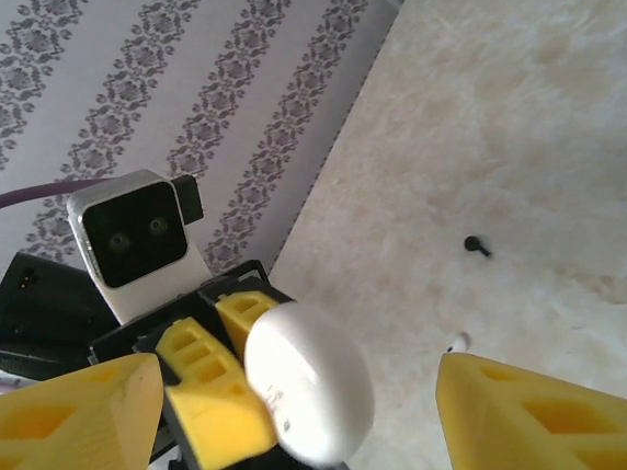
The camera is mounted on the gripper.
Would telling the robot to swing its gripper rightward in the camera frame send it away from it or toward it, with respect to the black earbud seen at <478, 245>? toward it
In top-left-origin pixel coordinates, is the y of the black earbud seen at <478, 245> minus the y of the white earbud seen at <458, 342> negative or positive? negative
